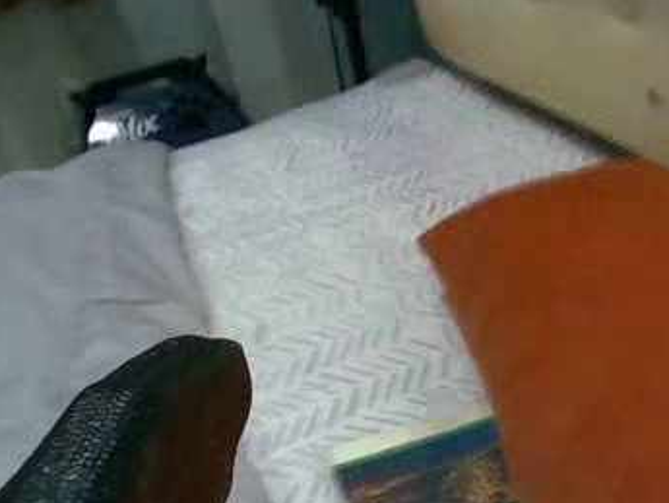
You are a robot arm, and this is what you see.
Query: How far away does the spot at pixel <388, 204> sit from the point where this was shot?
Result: 0.889 meters
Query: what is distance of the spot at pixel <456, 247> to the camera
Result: 0.650 meters
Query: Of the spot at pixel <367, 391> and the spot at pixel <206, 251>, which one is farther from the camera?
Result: The spot at pixel <206, 251>
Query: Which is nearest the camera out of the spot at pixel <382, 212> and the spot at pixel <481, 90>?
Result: The spot at pixel <382, 212>
